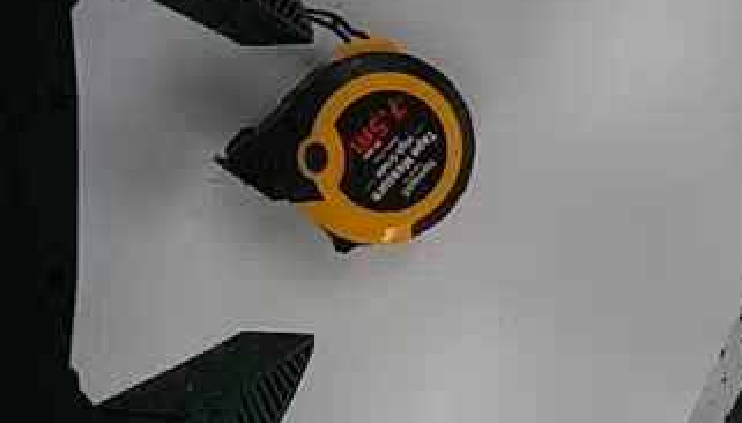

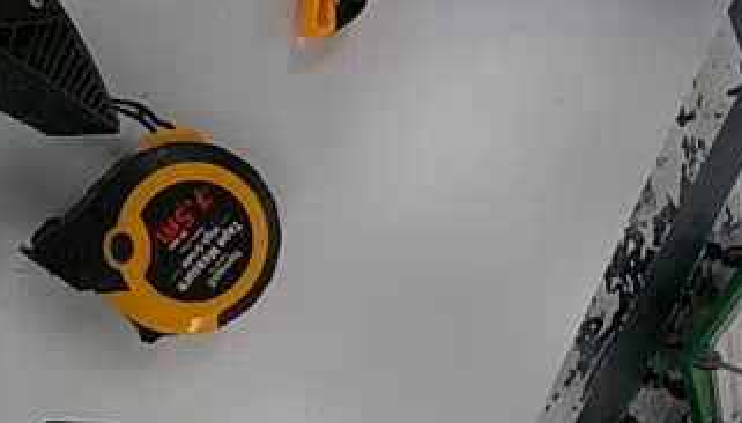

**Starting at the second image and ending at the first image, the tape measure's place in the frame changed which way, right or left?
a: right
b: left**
a: right

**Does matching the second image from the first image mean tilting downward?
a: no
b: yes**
a: no

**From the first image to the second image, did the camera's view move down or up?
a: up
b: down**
a: up

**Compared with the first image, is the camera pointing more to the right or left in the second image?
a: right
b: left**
a: right

